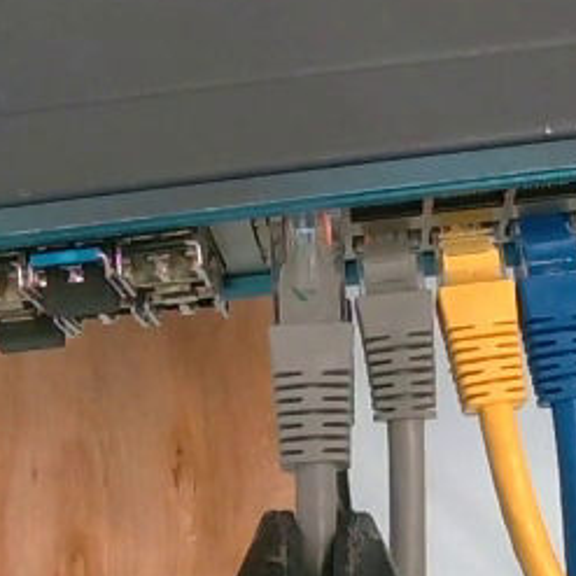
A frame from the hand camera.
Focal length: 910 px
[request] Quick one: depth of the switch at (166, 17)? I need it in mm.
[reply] 148 mm
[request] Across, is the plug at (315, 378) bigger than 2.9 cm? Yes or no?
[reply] no
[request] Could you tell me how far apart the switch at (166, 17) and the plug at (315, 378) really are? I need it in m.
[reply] 0.065 m
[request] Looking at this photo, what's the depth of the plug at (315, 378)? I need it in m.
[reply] 0.140 m
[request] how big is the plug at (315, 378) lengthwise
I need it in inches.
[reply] 1.6 in
